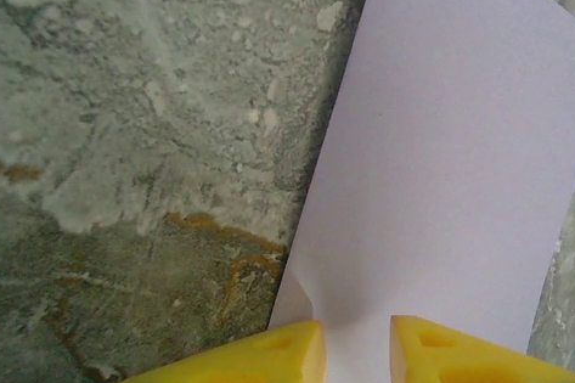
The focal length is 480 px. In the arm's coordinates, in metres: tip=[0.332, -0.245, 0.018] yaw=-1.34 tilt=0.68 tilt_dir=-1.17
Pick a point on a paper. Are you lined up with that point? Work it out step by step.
Paper: pixel (474, 89)
Spot straight below the gripper: (340, 334)
Error right in the image ≈ 0.033 m
Error up in the image ≈ 0.046 m
Image right, in the arm's axes = (cos(yaw), sin(yaw)) = (cos(-1.34), sin(-1.34)) = (0.229, -0.973)
Image up, in the arm's axes = (-sin(yaw), cos(yaw)) = (0.973, 0.229)
Move = error right × image right + error up × image up = 0.033 × (0.229, -0.973) + 0.046 × (0.973, 0.229) = (0.052, -0.022) m
Target = tip + move = (0.332, -0.245) + (0.052, -0.022) = (0.384, -0.267) m
Length of the move = √(0.052² + (-0.022)²) = 0.056 m
Lined up (within 0.02 m)? 0.056 ≥ 0.02, so no
